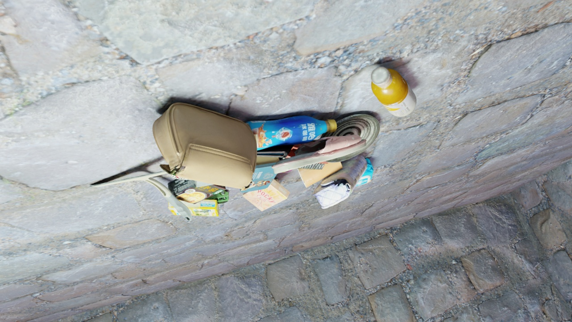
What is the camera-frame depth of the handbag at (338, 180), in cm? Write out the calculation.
Edge pixels: (318, 203), (366, 160)
Real size parallel to the image plane ≈ 19.4 cm
Size in the image = √((366 - 318)² + (203 - 160)²) = 64 px
Focal length ≈ 410 px
Depth = focal length · real size / size in the image = 410 · 19.4 / 64 = 124.3 cm
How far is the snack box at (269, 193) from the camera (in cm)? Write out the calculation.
Edge pixels: (242, 196), (289, 192)
Real size parallel to the image plane ≈ 14.4 cm
Size in the image = √((289 - 242)² + (196 - 192)²) = 47 px
Depth = focal length · real size / size in the image = 410 · 14.4 / 47 = 125.6 cm
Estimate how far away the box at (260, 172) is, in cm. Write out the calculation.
Edge pixels: (241, 191), (279, 157)
Real size parallel to the image plane ≈ 13.6 cm
Size in the image = √((279 - 241)² + (191 - 157)²) = 51 px
Depth = focal length · real size / size in the image = 410 · 13.6 / 51 = 109.3 cm
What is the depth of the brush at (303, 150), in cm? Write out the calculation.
Edge pixels: (288, 155), (325, 141)
Real size parallel to the image plane ≈ 10.6 cm
Size in the image = √((325 - 288)² + (155 - 141)²) = 40 px
Depth = focal length · real size / size in the image = 410 · 10.6 / 40 = 108.7 cm
